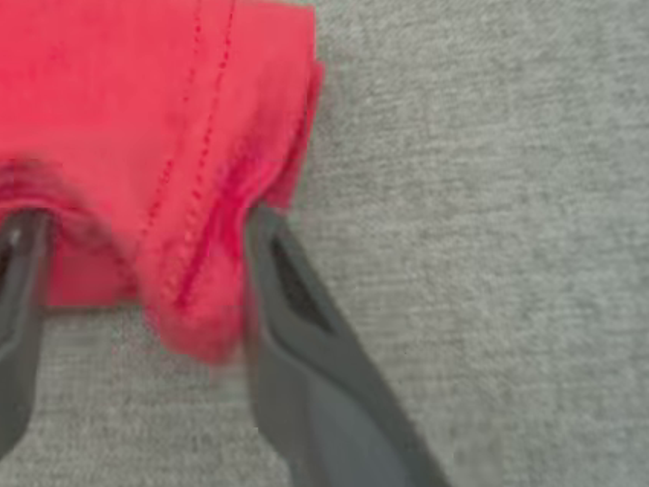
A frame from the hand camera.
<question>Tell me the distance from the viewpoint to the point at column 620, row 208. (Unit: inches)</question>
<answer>4.9 in.</answer>
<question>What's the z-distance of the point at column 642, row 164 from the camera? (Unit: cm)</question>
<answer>The camera is 12.7 cm from the point at column 642, row 164.</answer>
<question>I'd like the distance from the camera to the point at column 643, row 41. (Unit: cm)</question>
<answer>Depth: 13.4 cm.</answer>
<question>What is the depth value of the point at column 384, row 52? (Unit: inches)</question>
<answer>I'd say 5.4 in.</answer>
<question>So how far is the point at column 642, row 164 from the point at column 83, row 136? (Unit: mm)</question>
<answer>Somewhere around 84 mm.</answer>
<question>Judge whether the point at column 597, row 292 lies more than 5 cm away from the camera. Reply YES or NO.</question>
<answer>YES.</answer>
